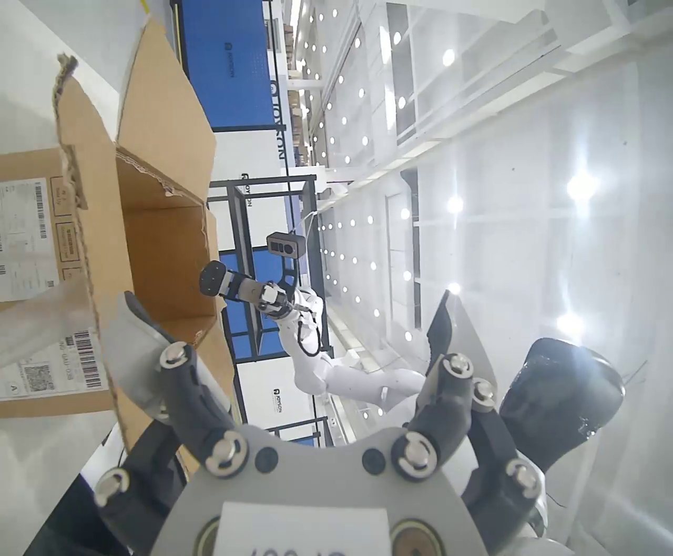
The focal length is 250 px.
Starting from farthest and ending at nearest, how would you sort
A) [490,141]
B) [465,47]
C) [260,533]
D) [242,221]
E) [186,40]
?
[490,141] > [465,47] > [186,40] > [242,221] > [260,533]

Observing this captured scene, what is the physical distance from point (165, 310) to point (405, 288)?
5.726m

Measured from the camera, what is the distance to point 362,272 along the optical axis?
6.783 meters

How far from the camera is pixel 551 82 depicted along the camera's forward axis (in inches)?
136.14

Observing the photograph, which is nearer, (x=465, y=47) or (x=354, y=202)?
(x=465, y=47)

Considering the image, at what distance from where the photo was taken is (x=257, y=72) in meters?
2.777

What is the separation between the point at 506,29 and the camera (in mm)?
3250

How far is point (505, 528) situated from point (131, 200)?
0.517m

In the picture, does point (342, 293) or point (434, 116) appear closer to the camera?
point (434, 116)

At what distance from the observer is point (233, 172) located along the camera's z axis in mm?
2913

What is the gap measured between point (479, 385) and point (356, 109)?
6948 mm

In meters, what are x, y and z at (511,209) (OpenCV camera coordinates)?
(3.175, -1.214, 4.069)

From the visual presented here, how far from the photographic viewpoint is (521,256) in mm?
3951

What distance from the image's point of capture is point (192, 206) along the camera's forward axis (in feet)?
1.573

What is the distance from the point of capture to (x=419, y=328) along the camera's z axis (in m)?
5.599

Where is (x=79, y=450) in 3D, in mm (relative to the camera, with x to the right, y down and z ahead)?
(-326, 226, 307)

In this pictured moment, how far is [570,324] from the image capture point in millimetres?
3547

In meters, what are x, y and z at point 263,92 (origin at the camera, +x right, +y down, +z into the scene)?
(-0.673, -2.183, 2.817)

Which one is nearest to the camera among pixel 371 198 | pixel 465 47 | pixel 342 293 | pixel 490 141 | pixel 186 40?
pixel 186 40

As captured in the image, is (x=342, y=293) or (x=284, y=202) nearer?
(x=284, y=202)

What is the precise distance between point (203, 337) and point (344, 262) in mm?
6928

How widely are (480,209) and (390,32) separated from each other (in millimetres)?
3613

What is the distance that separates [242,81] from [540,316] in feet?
17.405
